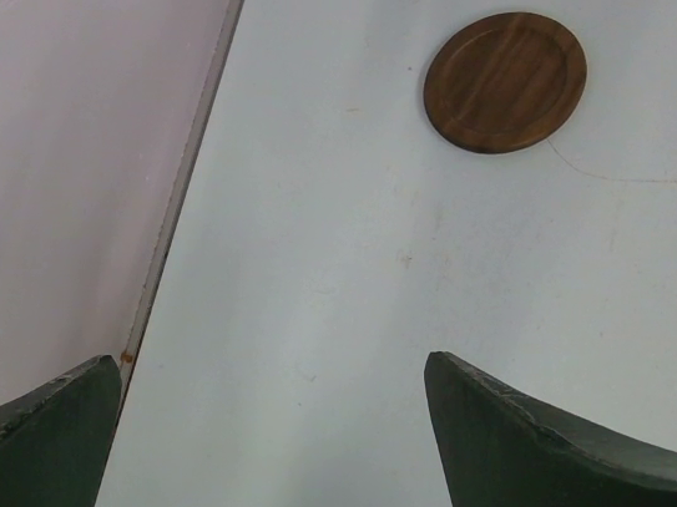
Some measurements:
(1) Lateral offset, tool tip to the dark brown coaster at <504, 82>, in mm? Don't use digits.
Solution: one hundred thirty-seven millimetres to the right
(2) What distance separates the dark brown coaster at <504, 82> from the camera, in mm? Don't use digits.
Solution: three hundred fourteen millimetres
